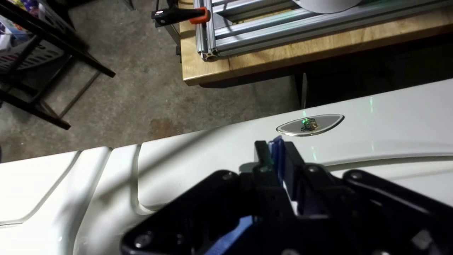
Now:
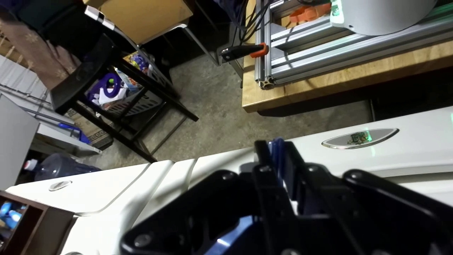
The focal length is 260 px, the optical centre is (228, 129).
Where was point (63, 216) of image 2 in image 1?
out of view
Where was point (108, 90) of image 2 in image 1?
out of view
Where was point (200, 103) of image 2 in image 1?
[115, 56]
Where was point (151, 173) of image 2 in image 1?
[85, 163]
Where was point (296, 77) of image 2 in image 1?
[240, 50]
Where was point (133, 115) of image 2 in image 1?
[26, 70]
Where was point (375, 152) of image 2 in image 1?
[328, 141]
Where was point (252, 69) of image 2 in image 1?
[190, 35]
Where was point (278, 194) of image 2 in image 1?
on the gripper
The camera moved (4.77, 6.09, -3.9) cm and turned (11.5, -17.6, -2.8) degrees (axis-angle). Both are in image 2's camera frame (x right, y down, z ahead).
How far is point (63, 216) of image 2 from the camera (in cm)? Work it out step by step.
Match in image 1: out of view, so can't triangulate
Estimated depth ≈ 49.0 cm
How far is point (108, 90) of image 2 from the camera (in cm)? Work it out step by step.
Match in image 1: out of view, so can't triangulate
Estimated depth ≈ 230.7 cm
